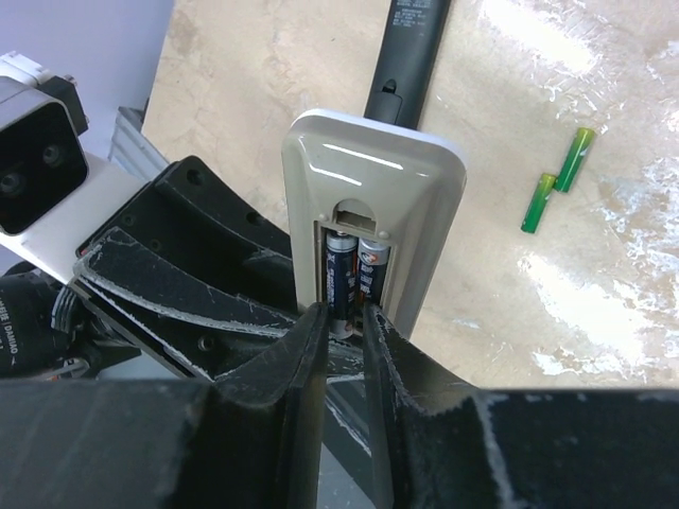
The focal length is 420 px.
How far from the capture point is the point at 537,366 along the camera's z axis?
1.066 feet

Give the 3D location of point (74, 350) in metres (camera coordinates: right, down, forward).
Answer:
(-0.149, 0.049, 0.225)

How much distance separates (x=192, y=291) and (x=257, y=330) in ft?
0.100

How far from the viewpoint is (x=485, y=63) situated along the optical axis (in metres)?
0.303

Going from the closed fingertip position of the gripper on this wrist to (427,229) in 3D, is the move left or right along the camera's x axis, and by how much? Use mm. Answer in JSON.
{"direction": "right", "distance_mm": 22}

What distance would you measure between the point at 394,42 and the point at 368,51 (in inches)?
1.47

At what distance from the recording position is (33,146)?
144 mm

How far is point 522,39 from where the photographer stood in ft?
0.939

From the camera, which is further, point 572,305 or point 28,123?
point 572,305

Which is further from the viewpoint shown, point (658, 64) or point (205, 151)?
point (205, 151)

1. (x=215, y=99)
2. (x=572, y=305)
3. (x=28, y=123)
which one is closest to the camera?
(x=28, y=123)

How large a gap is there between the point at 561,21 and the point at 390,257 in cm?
25.3

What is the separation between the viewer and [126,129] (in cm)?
57.2

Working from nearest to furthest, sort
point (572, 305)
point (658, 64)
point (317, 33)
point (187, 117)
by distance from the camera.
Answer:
1. point (658, 64)
2. point (572, 305)
3. point (317, 33)
4. point (187, 117)

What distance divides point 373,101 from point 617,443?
33.8 centimetres

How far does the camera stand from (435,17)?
0.996 feet

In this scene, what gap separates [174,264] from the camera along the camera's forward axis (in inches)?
7.21

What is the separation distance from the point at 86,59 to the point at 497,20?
473 mm

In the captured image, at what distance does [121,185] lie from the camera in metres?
0.185

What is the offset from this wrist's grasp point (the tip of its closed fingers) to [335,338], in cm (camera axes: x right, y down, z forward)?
(-0.3, 1.1, 0.7)

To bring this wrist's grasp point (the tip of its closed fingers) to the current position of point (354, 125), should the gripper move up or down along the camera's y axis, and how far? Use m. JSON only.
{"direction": "up", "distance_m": 0.052}

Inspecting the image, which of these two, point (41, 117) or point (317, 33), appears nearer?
point (41, 117)

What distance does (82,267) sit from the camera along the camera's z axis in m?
0.148

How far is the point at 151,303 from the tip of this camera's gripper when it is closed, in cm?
7.3

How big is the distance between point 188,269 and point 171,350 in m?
0.036

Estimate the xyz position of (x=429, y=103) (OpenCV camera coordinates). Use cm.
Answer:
(6.5, -12.6, 33.3)

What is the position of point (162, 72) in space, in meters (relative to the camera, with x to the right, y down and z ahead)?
(-0.230, -0.234, 0.514)
